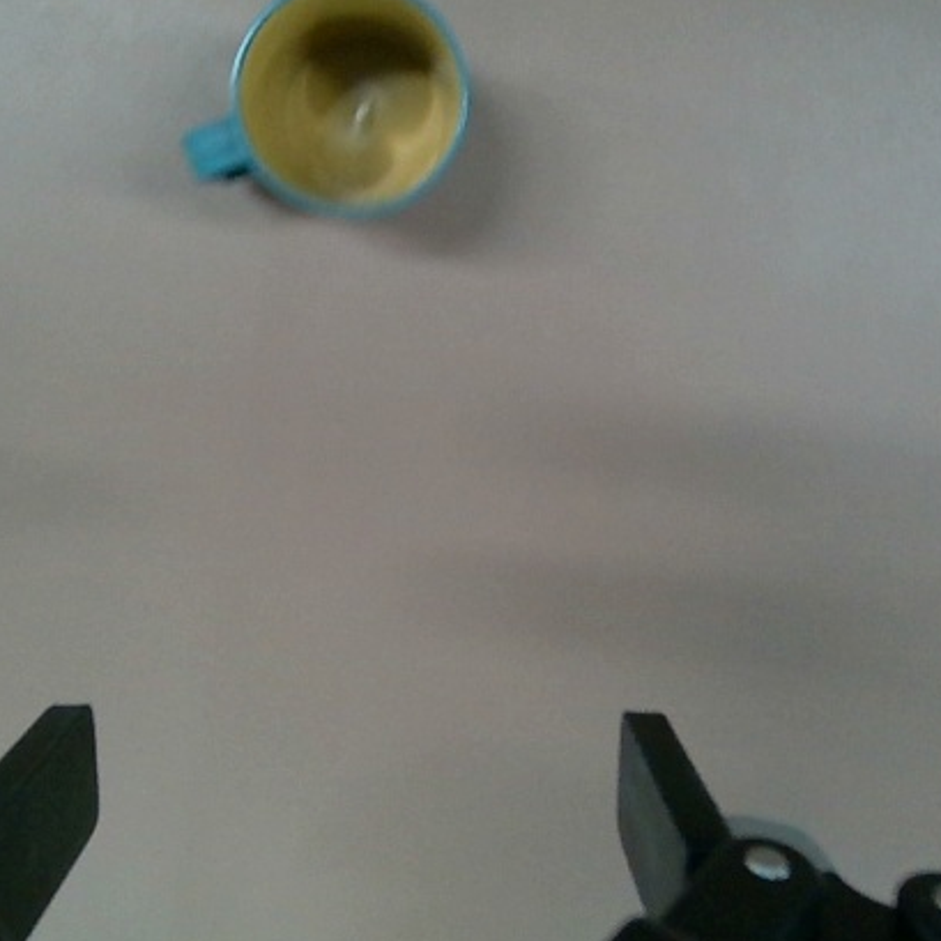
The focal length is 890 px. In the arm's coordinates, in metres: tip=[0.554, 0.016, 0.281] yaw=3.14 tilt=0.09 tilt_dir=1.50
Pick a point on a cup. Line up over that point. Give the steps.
Cup: pixel (350, 79)
Spot straight below the gripper: (400, 415)
Offset right in the picture ~ -0.019 m
Offset up in the picture ~ 0.155 m
Picture right, in the arm's axes = (cos(yaw), sin(yaw)) = (cos(3.14), sin(3.14)) = (-1.000, 0.002)
Picture up, in the arm's axes = (-sin(yaw), cos(yaw)) = (-0.002, -1.000)
Move = offset right * picture right + offset up * picture up = -0.019 * (-1.000, 0.002) + 0.155 * (-0.002, -1.000) = (0.019, -0.155) m
New position = tip + move = (0.554, 0.016) + (0.019, -0.155) = (0.573, -0.139) m
Distance to move = sqrt(0.019**2 + (-0.155)**2) = 0.156 m
Lined up already (within 0.02 m)? 0.156 >= 0.02, so no
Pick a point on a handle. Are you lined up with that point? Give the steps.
Handle: pixel (217, 148)
Spot straight below the gripper: (400, 415)
Offset right in the picture ~ -0.065 m
Offset up in the picture ~ 0.120 m
Picture right, in the arm's axes = (cos(yaw), sin(yaw)) = (cos(3.14), sin(3.14)) = (-1.000, 0.002)
Picture up, in the arm's axes = (-sin(yaw), cos(yaw)) = (-0.002, -1.000)
Move = offset right * picture right + offset up * picture up = -0.065 * (-1.000, 0.002) + 0.120 * (-0.002, -1.000) = (0.065, -0.120) m
New position = tip + move = (0.554, 0.016) + (0.065, -0.120) = (0.619, -0.104) m
Distance to move = sqrt(0.065**2 + (-0.120)**2) = 0.136 m
Lined up (within 0.02 m)? 0.136 >= 0.02, so no
